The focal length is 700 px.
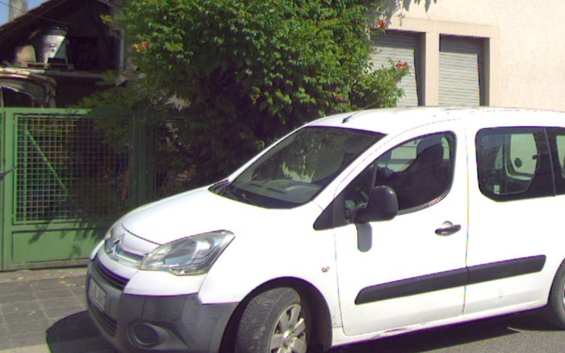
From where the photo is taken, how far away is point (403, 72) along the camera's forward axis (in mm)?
8790

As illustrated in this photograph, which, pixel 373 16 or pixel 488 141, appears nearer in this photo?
pixel 488 141

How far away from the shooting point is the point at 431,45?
8.80 meters

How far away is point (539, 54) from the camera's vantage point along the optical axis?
941cm

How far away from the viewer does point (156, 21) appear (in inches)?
277

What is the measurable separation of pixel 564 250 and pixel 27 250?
17.3 feet

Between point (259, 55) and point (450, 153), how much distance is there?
2668 mm

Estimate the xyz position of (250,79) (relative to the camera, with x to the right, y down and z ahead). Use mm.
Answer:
(-313, -955, 7155)

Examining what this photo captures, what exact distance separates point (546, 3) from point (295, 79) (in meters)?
4.30

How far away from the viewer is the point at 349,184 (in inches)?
183

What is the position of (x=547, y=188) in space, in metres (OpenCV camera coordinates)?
(2.13, 0.10, 5.43)

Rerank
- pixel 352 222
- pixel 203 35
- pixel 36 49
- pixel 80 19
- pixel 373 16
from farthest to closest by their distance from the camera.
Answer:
pixel 80 19 → pixel 36 49 → pixel 373 16 → pixel 203 35 → pixel 352 222

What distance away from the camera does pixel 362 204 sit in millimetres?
4696

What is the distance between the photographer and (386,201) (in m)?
4.69

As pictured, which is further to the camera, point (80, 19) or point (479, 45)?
point (80, 19)

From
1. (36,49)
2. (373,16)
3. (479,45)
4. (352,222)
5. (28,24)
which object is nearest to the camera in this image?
(352,222)

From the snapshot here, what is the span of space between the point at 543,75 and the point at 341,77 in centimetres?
313

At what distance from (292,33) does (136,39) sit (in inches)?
61.1

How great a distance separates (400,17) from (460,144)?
3.95 m

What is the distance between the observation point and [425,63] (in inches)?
346

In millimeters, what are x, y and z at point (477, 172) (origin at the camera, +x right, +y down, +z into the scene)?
(1434, -23, 5016)

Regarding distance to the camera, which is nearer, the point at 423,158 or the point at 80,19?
the point at 423,158

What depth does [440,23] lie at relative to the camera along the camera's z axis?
884 centimetres
